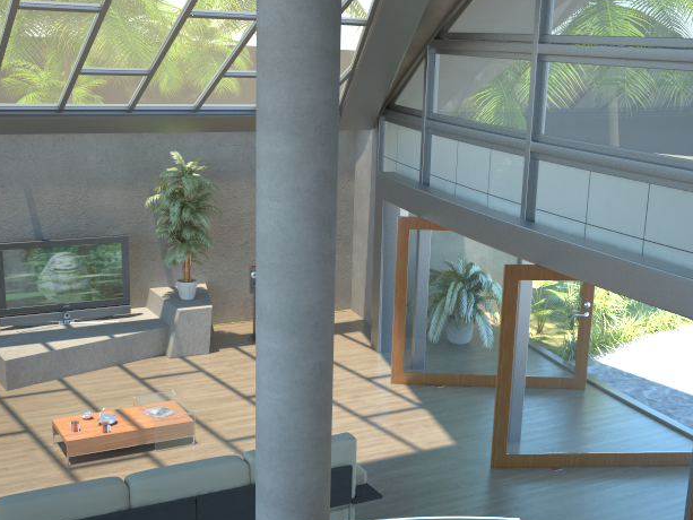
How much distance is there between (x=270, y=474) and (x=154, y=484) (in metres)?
2.26

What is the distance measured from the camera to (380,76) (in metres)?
11.8

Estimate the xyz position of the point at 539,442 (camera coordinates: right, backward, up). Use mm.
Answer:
(1830, -9339, -1728)

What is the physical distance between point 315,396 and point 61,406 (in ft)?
21.7

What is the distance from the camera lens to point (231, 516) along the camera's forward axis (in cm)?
716

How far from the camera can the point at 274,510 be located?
4936 mm

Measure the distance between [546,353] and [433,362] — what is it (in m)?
2.60

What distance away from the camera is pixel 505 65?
9.81 m

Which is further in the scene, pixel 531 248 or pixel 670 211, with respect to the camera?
pixel 531 248

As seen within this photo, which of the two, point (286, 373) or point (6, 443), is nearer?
point (286, 373)

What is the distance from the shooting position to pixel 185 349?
40.9ft

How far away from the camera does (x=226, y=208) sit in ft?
44.6

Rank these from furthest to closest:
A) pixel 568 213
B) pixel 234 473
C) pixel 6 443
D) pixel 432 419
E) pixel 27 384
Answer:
pixel 27 384 > pixel 432 419 > pixel 6 443 > pixel 568 213 > pixel 234 473

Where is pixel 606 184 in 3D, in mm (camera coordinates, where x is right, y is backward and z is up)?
(2202, -8428, 637)

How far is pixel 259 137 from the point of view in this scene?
4.63 metres

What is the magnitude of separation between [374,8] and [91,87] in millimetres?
3108

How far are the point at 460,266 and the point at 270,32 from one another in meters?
7.14

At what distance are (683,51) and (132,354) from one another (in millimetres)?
7471

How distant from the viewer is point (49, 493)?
6.63 metres

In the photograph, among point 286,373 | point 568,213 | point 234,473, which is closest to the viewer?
point 286,373

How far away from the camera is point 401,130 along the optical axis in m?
12.5

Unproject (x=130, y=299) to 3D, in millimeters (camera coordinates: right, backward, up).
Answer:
(-2806, -13235, -515)

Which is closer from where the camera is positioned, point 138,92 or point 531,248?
point 531,248
